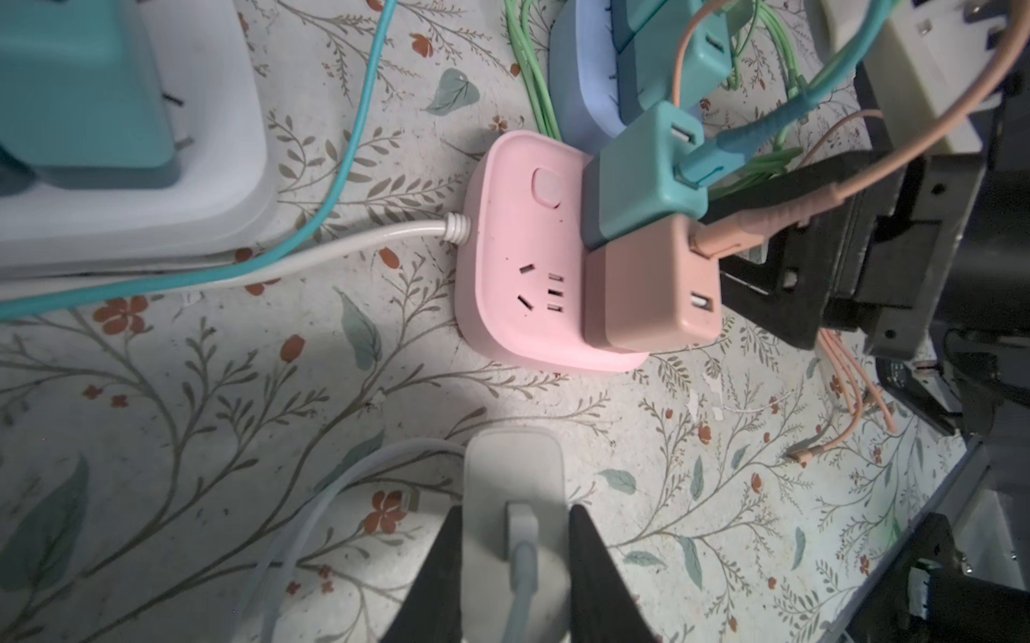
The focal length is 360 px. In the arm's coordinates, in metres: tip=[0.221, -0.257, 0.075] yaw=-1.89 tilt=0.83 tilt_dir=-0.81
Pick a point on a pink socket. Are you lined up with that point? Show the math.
Pink socket: pixel (524, 262)
Going straight down, the gripper lands at: (442, 490)
Gap right in the image ≈ 0.020 m
Gap up in the image ≈ 0.085 m
Image right, in the arm's axes = (cos(yaw), sin(yaw)) = (cos(-1.89), sin(-1.89)) = (-0.314, -0.949)
Image up, in the arm's axes = (-sin(yaw), cos(yaw)) = (0.949, -0.314)
Move = gap right × image right + gap up × image up = 0.020 × (-0.314, -0.949) + 0.085 × (0.949, -0.314) = (0.074, -0.046) m
New position = tip + move = (0.221, -0.257) + (0.074, -0.046) = (0.295, -0.303) m
Length of the move = √(0.074² + (-0.046)²) = 0.087 m
Lined up (within 0.02 m)? 0.087 ≥ 0.02, so no
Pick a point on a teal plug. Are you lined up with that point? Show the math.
Teal plug: pixel (641, 178)
Going straight down, the gripper lands at: (442, 490)
Gap right in the image ≈ 0.049 m
Gap up in the image ≈ 0.108 m
Image right, in the arm's axes = (cos(yaw), sin(yaw)) = (cos(-1.89), sin(-1.89)) = (-0.314, -0.949)
Image up, in the arm's axes = (-sin(yaw), cos(yaw)) = (0.949, -0.314)
Move = gap right × image right + gap up × image up = 0.049 × (-0.314, -0.949) + 0.108 × (0.949, -0.314) = (0.087, -0.080) m
New position = tip + move = (0.221, -0.257) + (0.087, -0.080) = (0.308, -0.337) m
Length of the move = √(0.087² + (-0.080)²) = 0.118 m
Lined up (within 0.02 m)? 0.118 ≥ 0.02, so no
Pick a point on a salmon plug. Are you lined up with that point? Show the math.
Salmon plug: pixel (652, 289)
Going straight down, the gripper lands at: (442, 490)
Gap right in the image ≈ 0.050 m
Gap up in the image ≈ 0.067 m
Image right, in the arm's axes = (cos(yaw), sin(yaw)) = (cos(-1.89), sin(-1.89)) = (-0.314, -0.949)
Image up, in the arm's axes = (-sin(yaw), cos(yaw)) = (0.949, -0.314)
Move = gap right × image right + gap up × image up = 0.050 × (-0.314, -0.949) + 0.067 × (0.949, -0.314) = (0.048, -0.068) m
New position = tip + move = (0.221, -0.257) + (0.048, -0.068) = (0.269, -0.325) m
Length of the move = √(0.048² + (-0.068)²) = 0.083 m
Lined up (within 0.02 m)? 0.083 ≥ 0.02, so no
